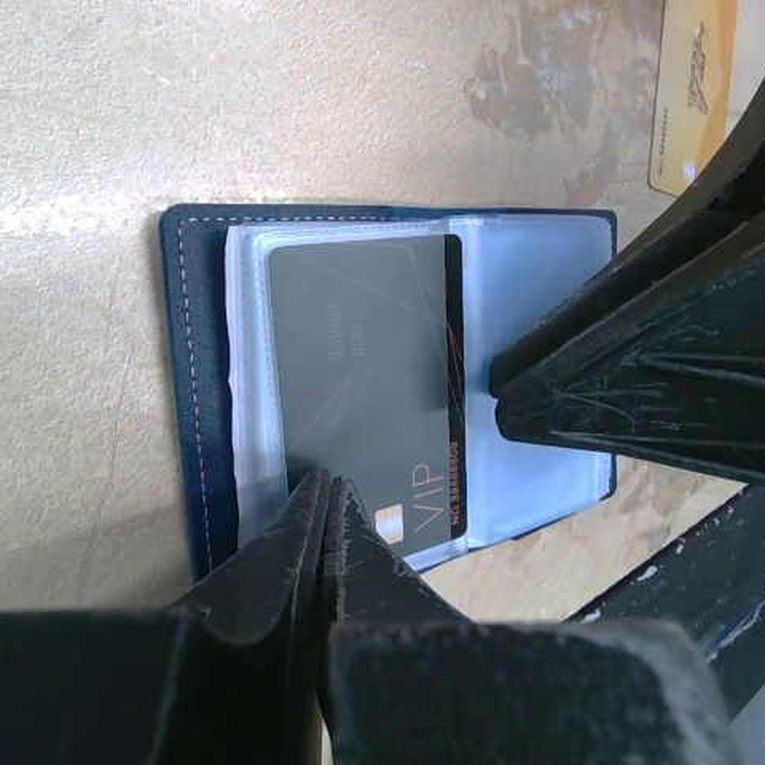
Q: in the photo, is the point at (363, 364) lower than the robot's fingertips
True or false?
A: False.
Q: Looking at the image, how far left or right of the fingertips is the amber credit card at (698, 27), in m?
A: Right: 0.142 m.
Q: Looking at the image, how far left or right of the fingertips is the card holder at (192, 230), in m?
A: Left: 0.027 m.
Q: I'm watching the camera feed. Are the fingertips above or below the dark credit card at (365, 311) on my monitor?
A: Below.
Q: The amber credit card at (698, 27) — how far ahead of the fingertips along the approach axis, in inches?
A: 7.3 in.
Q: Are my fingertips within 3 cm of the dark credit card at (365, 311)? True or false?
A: False.
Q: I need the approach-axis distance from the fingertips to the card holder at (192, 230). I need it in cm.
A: 2.9 cm.
